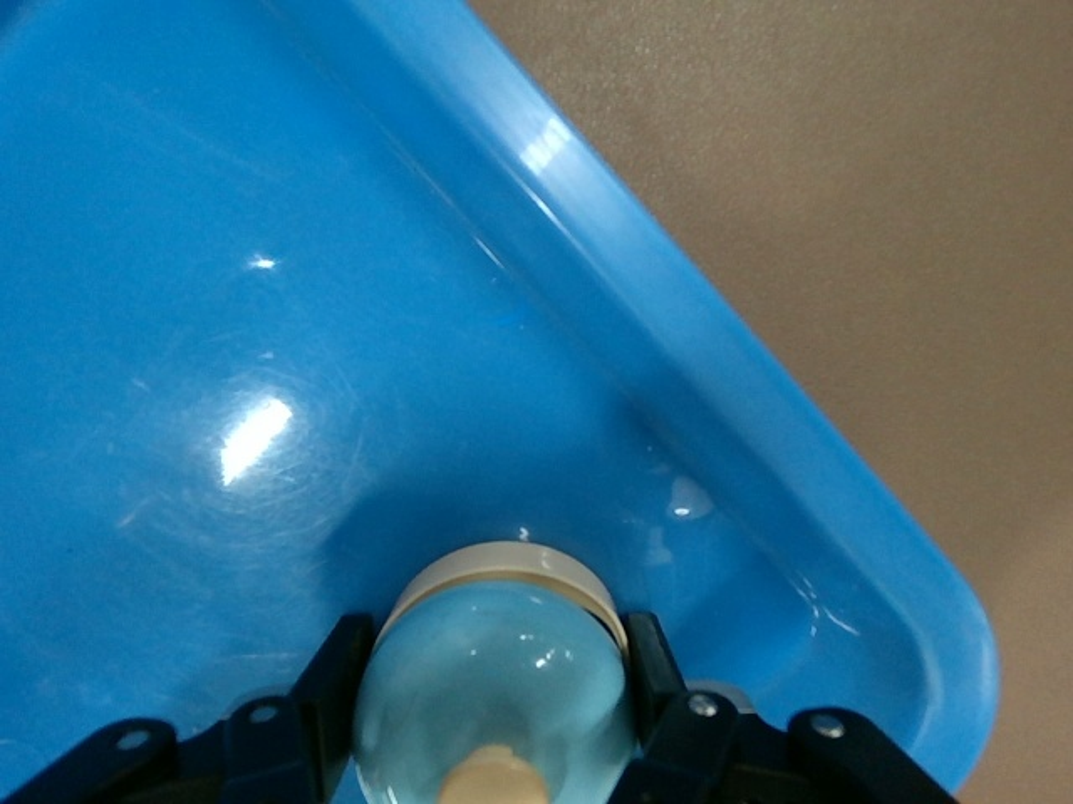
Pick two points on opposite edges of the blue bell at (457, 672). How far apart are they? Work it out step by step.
Physical size ≈ 5.2 cm
Edges: (366, 672), (626, 672)
Apparent size = 626 - 366 = 260 px
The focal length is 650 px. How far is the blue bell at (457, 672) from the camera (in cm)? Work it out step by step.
Distance from the camera = focal length * physical size / apparent size = 650 * 5.2 / 260 = 13.0 cm
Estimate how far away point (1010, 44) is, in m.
0.135
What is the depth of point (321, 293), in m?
0.137
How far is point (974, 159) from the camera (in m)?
0.138
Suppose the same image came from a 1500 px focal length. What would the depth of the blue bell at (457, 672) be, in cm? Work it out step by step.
Distance from the camera = focal length * physical size / apparent size = 1500 * 5.2 / 260 = 30.0 cm
